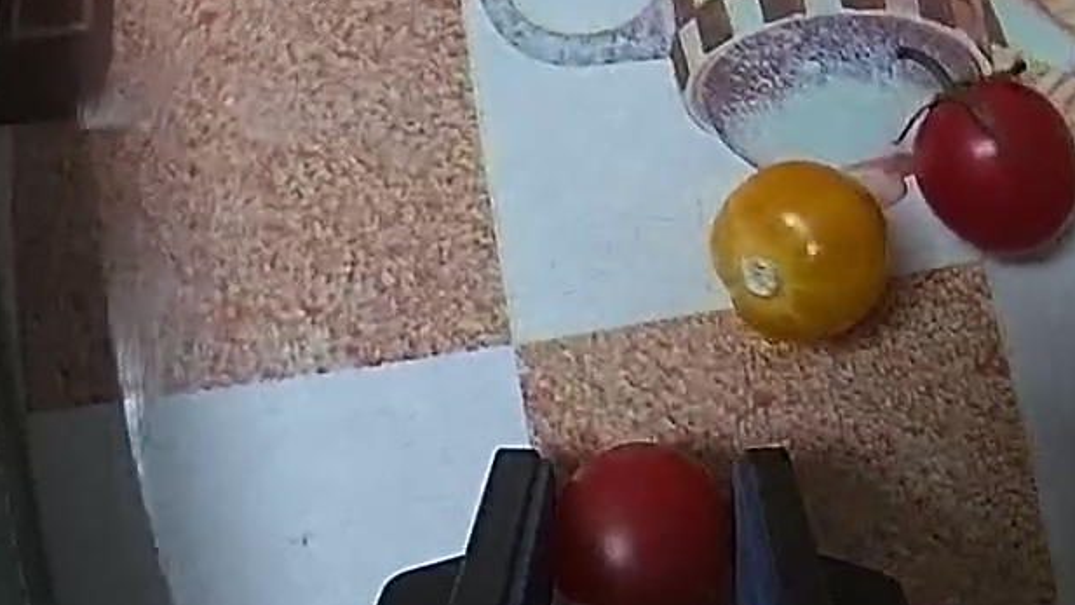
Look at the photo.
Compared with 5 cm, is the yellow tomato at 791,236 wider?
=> No.
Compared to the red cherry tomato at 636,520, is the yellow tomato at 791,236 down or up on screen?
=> up
